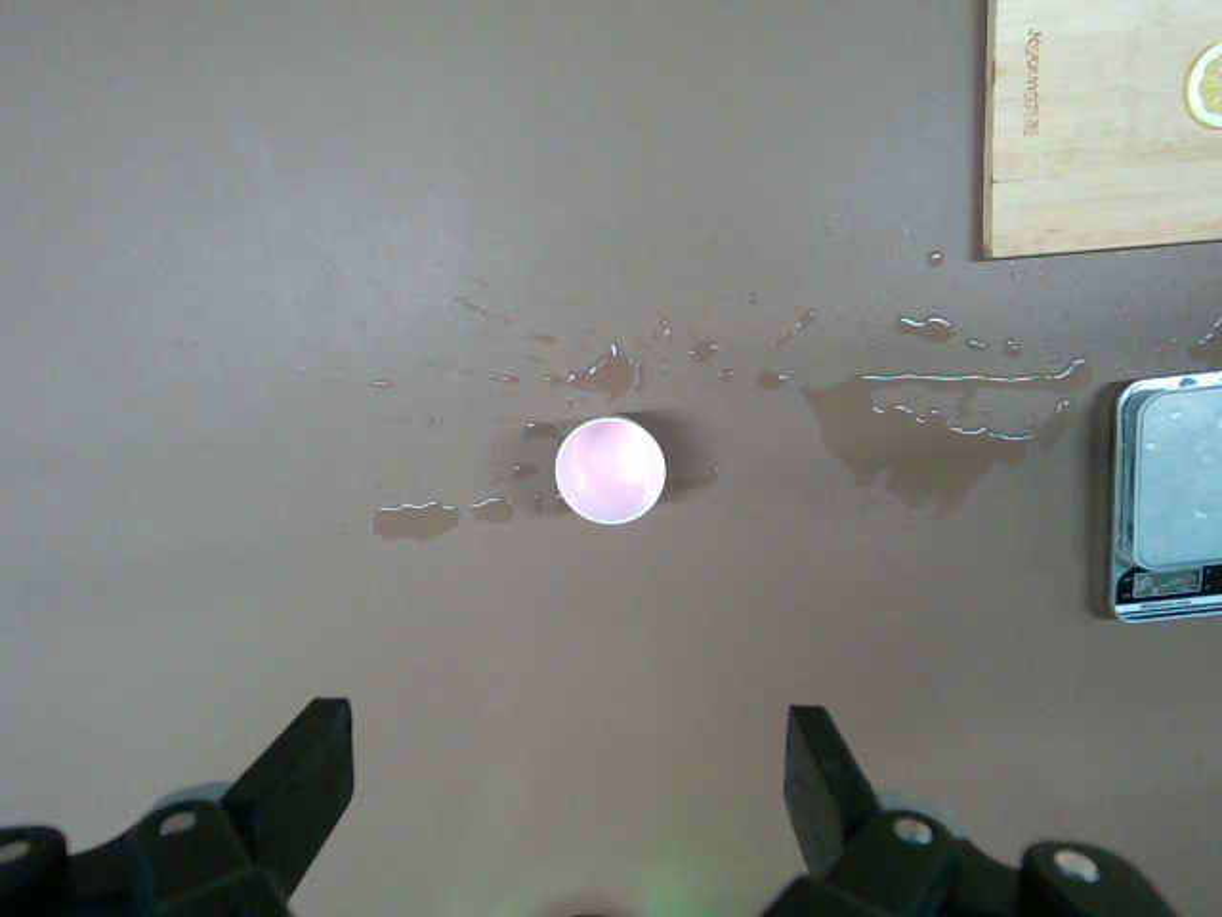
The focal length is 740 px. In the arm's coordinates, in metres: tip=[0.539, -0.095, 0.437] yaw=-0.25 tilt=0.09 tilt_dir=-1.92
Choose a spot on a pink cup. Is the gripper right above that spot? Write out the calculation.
Pink cup: pixel (608, 463)
Where the gripper would land: (608, 455)
Error right in the picture ≈ 0.000 m
Error up in the picture ≈ -0.007 m
Picture right, in the arm's axes = (cos(yaw), sin(yaw)) = (cos(-0.25), sin(-0.25)) = (0.969, -0.247)
Picture up, in the arm's axes = (-sin(yaw), cos(yaw)) = (0.247, 0.969)
Move = error right × picture right + error up × picture up = 0.000 × (0.969, -0.247) + (-0.007) × (0.247, 0.969) = (-0.002, -0.007) m
New position = tip + move = (0.539, -0.095) + (-0.002, -0.007) = (0.537, -0.102) m
Distance to move = √((-0.002)² + (-0.007)²) = 0.007 m
Lined up (within 0.02 m)? 0.007 < 0.02, so yes
